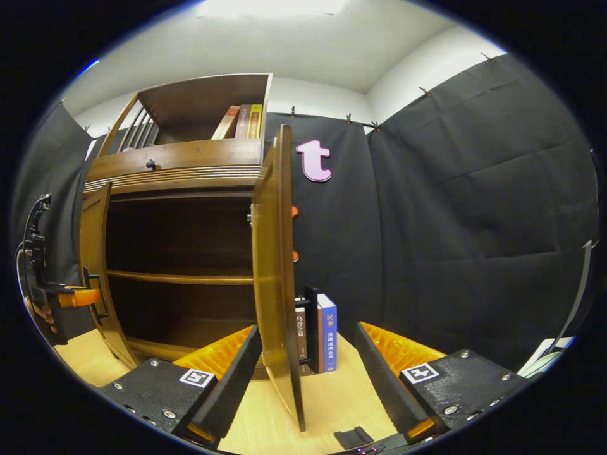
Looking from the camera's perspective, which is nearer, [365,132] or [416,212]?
[416,212]

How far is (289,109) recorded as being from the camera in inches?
46.02

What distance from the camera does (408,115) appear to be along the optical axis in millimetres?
866

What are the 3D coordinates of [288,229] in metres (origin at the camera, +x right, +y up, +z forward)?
(-0.013, -0.002, 0.176)

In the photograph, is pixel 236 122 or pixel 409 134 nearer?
pixel 236 122

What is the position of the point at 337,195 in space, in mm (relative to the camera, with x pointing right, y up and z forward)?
(187, 200, 1094)

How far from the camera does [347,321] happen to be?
1.004 meters

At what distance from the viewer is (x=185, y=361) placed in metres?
0.073

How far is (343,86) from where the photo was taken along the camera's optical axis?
6.692 ft

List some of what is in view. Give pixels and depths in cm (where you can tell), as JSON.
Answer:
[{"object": "floor", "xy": [324, 392]}, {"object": "shoe cabinet", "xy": [179, 253], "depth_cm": 74.2}]

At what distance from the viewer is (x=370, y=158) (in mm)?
1165

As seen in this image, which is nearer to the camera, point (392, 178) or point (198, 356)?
point (198, 356)

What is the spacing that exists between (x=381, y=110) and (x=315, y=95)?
31.16 inches

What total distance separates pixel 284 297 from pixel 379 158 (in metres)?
1.242

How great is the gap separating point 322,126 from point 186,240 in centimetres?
110.1

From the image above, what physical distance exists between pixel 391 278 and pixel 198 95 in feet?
4.616

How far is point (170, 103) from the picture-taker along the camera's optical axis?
0.612m

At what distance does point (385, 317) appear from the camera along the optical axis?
3.207 ft
